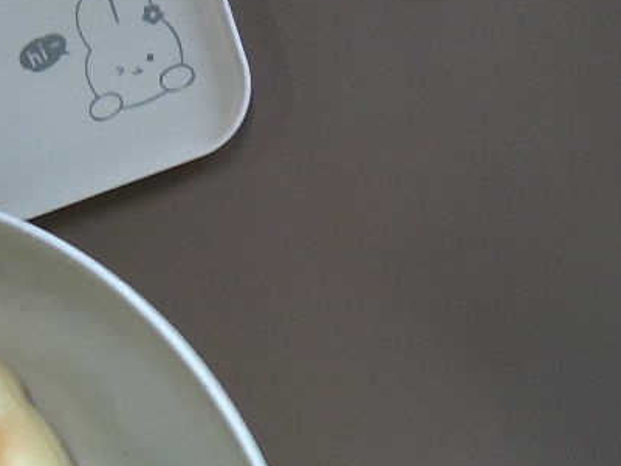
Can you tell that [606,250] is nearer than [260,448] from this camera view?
Yes

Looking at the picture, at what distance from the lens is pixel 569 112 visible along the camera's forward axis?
1.105 feet

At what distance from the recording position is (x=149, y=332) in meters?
0.16

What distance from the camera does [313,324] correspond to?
36.2 centimetres

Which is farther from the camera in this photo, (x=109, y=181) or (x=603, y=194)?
(x=109, y=181)

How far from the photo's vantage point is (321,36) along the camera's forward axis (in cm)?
35.0

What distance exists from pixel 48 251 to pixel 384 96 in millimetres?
217

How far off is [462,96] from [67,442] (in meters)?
0.24

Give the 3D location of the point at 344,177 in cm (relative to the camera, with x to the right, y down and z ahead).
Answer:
(1.6, -2.7, 35.4)

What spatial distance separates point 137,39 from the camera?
1.185 feet

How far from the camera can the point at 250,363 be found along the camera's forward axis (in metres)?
0.37

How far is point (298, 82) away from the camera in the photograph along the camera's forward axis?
0.35m

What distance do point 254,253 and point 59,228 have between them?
4.31 inches

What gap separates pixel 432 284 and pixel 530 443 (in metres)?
0.09

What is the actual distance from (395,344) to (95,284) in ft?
0.71

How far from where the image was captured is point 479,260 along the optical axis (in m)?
0.35

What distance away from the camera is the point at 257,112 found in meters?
0.36

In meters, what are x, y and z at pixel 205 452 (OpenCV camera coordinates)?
(-0.024, 0.051, 0.161)

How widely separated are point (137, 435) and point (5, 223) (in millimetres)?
61

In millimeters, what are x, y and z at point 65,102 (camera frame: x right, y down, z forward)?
(-128, -68, 370)
